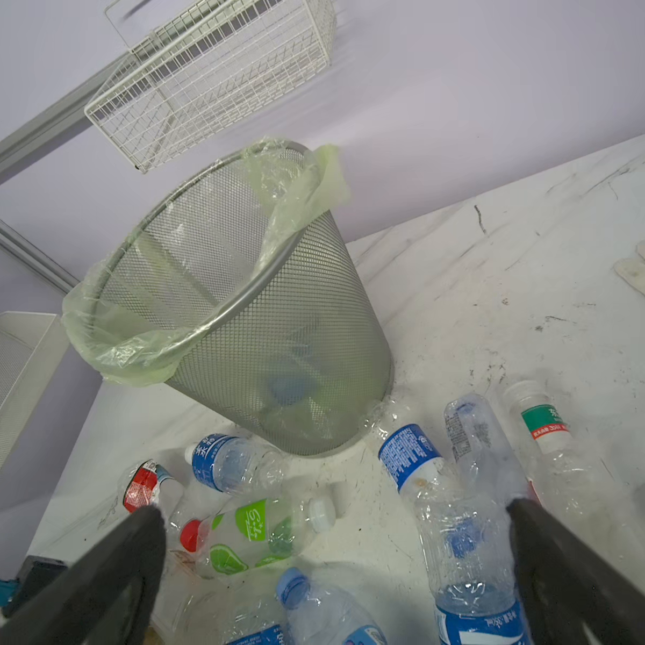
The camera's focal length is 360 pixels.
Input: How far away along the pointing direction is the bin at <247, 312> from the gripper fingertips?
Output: It's 179mm.
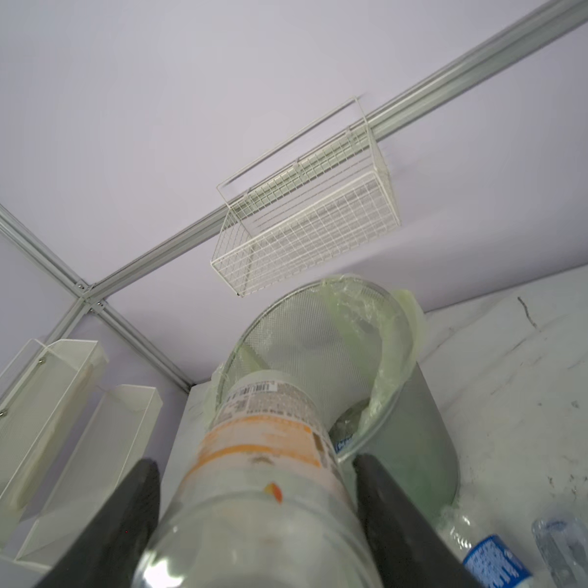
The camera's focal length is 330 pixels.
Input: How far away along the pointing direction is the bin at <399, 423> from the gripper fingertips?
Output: It's 170mm.
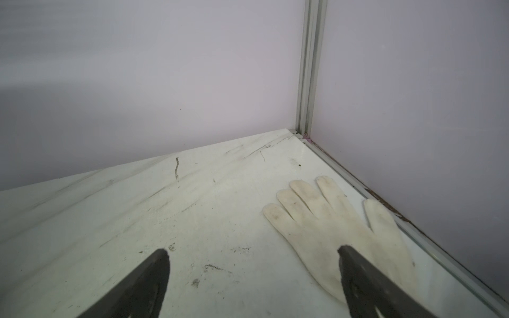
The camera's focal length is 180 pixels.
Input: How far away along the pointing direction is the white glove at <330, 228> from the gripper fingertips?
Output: It's 102mm.
